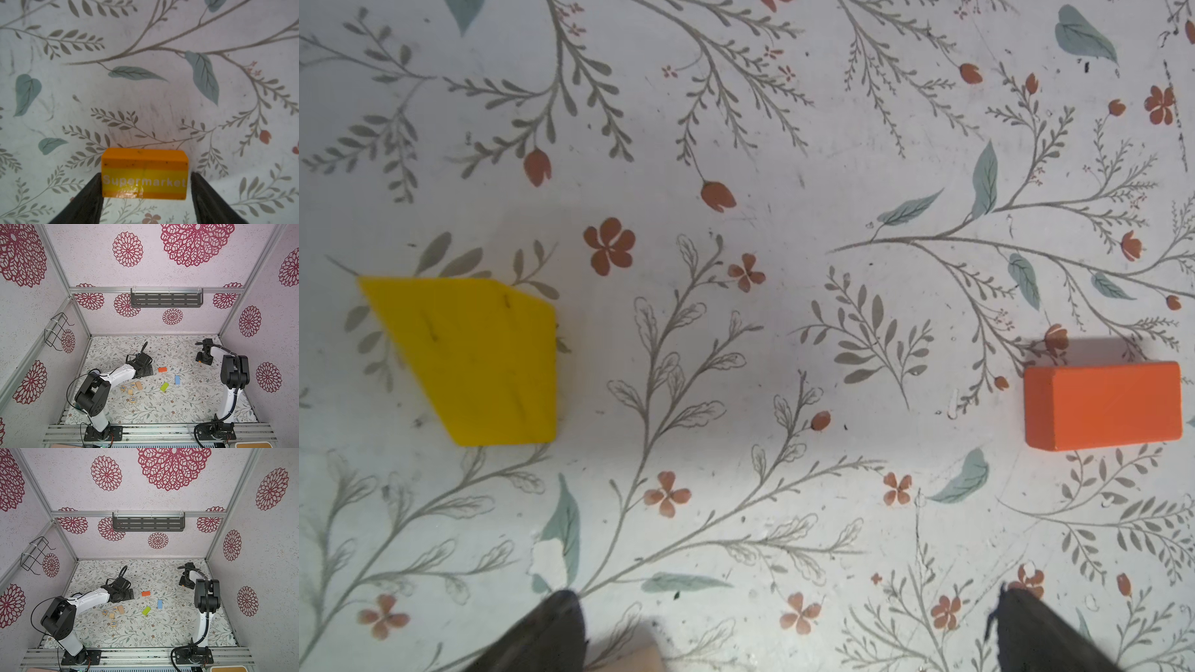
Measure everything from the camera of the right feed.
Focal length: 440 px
Prompt: Shift the hand to face the yellow block at x=469, y=361: how much over and up or down, in centimetres?
Response: 8 centimetres left, then 4 centimetres up

Prompt: Shift the hand to face the orange block at x=1099, y=405: how much over and up or down, in centimetres?
Response: 12 centimetres right, then 0 centimetres up

Prompt: How far from the camera would you say the yellow block at x=469, y=361 is, in centimetres?
Response: 11 centimetres

